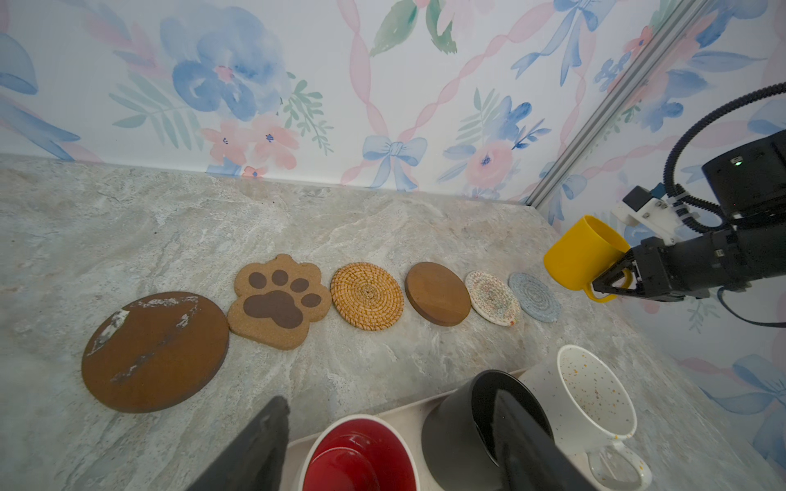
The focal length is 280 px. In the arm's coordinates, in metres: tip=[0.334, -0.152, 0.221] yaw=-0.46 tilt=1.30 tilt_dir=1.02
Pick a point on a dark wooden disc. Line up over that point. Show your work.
Dark wooden disc: at (154, 355)
Spot straight below the gripper: below the image
Error right in the image ≈ -0.157 m
Error up in the image ≈ 0.092 m
Image right, in the arm's axes = (cos(yaw), sin(yaw)) = (cos(-0.46), sin(-0.46)) = (0.896, -0.444)
Image up, in the arm's axes = (-sin(yaw), cos(yaw)) = (0.444, 0.896)
Move = error right × image right + error up × image up = -0.157 × (0.896, -0.444) + 0.092 × (0.444, 0.896) = (-0.100, 0.152) m
New position = tip + move = (0.334, -0.152) + (-0.100, 0.152) = (0.234, 0.000) m
Length of the move = √((-0.100)² + 0.152²) = 0.182 m
Lined up before the move (within 0.02 m)? 0.182 ≥ 0.02, so no
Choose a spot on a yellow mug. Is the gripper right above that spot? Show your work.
Yellow mug: at (590, 246)
Spot straight below the gripper: below the image
Error right in the image ≈ 0.333 m
Error up in the image ≈ 0.259 m
Image right, in the arm's axes = (cos(yaw), sin(yaw)) = (cos(-0.46), sin(-0.46)) = (0.896, -0.444)
Image up, in the arm's axes = (-sin(yaw), cos(yaw)) = (0.444, 0.896)
Move = error right × image right + error up × image up = 0.333 × (0.896, -0.444) + 0.259 × (0.444, 0.896) = (0.413, 0.084) m
New position = tip + move = (0.334, -0.152) + (0.413, 0.084) = (0.747, -0.068) m
Length of the move = √(0.413² + 0.084²) = 0.421 m
Lined up (within 0.02 m)? 0.421 ≥ 0.02, so no
